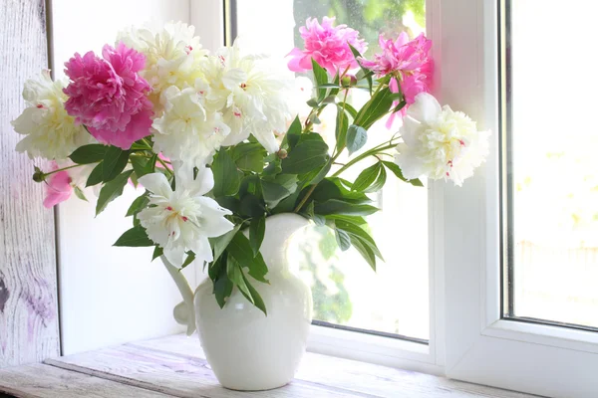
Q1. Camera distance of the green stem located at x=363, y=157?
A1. 1412 mm

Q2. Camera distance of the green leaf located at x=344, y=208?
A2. 1381 mm

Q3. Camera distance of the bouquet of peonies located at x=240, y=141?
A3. 1328 mm

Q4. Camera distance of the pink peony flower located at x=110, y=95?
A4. 1228 mm

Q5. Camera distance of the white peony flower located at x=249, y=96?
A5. 1271 mm

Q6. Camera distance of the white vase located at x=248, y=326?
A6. 1399 mm

